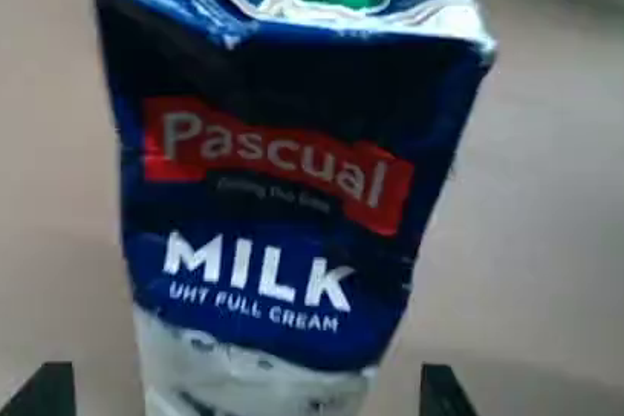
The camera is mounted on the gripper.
Q: how much to nudge the hand left or right for the milk carton located at <289, 219>
Answer in centimeters. No need to be exact. Leave out the unit. Positive means right.
A: +1
Q: Can you tell how far the milk carton located at <289, 219> is from the camera (centimeters)? No need to be exact. Leave out the unit.
A: 13
Q: Where does the milk carton located at <289, 219> lie vertically with respect to the gripper's line of approach, according to the wrist camera (centimeters)? No need to be exact. Leave out the unit. Use signs: + is down.
A: -4
